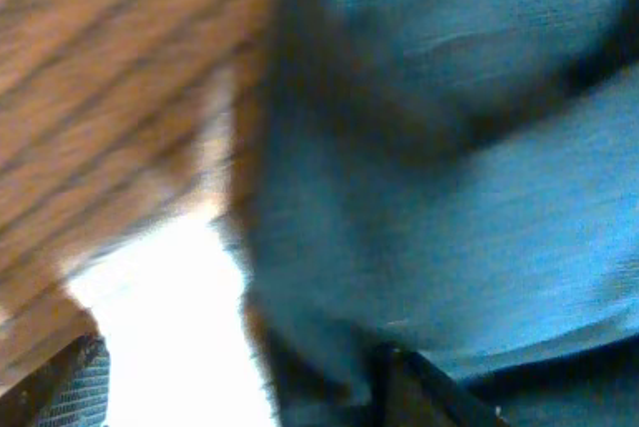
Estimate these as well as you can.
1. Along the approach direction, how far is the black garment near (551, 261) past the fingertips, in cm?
0.6 cm
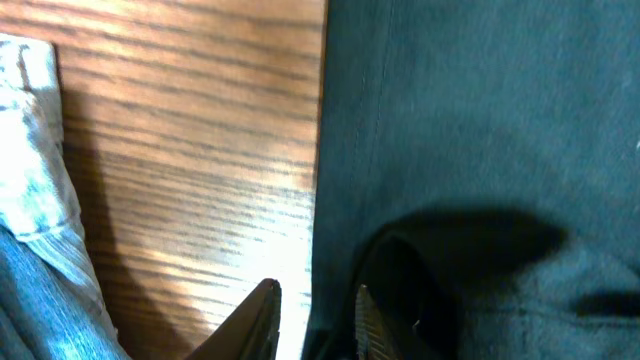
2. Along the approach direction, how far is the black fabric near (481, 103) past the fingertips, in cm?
3.8 cm
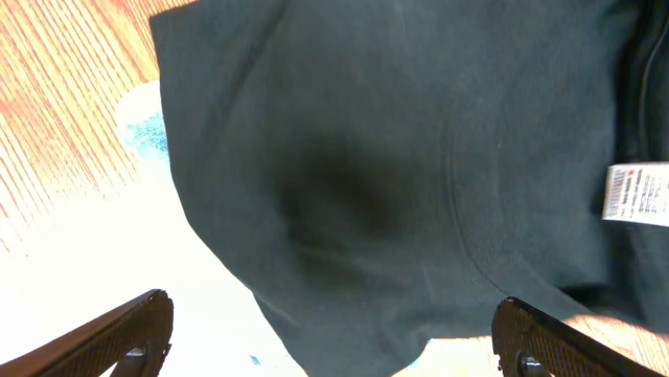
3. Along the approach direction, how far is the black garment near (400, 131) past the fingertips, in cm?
9.0 cm
